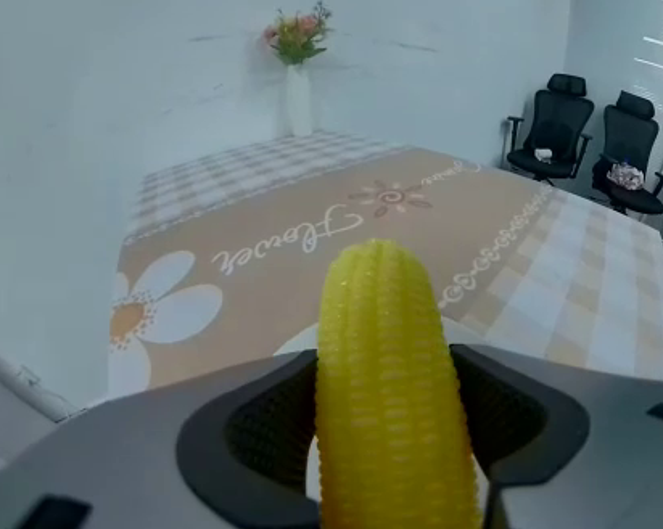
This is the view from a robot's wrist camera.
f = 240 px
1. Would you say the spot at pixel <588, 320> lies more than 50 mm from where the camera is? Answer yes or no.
yes
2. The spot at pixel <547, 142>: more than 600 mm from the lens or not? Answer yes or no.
yes
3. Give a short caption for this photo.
A robot gripper holds an ear of corn above a table with a floral, checked tablecloth.
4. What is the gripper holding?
A yellow corn cob
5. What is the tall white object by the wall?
It is a white vase with flowers in it.
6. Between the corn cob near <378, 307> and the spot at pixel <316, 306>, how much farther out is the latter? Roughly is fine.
104 mm
